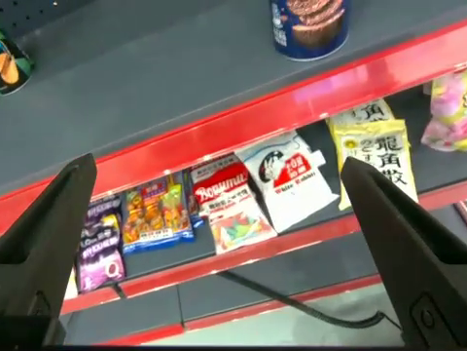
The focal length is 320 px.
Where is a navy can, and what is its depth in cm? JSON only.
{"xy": [310, 20], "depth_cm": 24.7}
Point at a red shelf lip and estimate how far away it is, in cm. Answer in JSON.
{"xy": [388, 71], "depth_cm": 26.4}
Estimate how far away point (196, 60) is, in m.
0.32
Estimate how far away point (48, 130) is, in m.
0.35
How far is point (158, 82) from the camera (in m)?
0.33
